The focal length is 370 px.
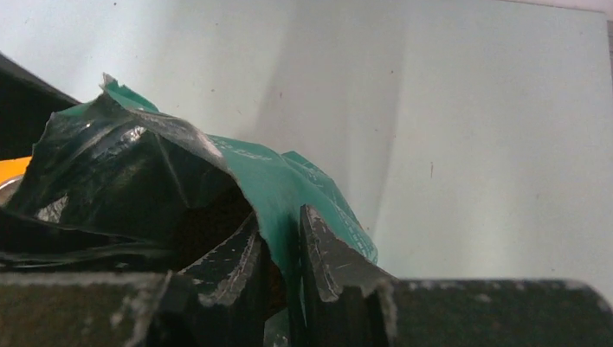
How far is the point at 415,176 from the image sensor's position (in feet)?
1.698

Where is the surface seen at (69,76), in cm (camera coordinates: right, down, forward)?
(-37.8, -15.5, 56.9)

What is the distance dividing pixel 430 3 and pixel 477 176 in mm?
297

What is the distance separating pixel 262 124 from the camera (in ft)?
1.780

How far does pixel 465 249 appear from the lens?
0.486 m

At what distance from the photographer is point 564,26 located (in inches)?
23.56

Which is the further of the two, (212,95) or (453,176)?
(212,95)

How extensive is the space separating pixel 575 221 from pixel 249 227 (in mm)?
532

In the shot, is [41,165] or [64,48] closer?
[41,165]

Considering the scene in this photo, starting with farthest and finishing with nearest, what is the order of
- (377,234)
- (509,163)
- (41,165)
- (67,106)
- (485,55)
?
(485,55) > (509,163) > (377,234) > (67,106) > (41,165)

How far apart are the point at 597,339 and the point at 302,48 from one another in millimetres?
592

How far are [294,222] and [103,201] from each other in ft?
0.277

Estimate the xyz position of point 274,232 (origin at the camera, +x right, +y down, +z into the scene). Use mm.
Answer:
(-11, 20, 124)

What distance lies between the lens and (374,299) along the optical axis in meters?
0.039

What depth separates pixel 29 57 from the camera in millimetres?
582

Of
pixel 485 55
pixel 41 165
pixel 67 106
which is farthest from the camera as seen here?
pixel 485 55

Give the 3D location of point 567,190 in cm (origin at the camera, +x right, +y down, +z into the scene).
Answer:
(34.8, 2.3, 51.2)

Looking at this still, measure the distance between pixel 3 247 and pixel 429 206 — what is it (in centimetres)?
47.4

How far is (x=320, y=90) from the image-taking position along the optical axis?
0.560 metres

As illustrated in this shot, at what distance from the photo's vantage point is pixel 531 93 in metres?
0.559

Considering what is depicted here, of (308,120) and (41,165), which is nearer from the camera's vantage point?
(41,165)

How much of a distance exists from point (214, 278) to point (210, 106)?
50.7cm

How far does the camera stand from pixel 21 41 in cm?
59.2
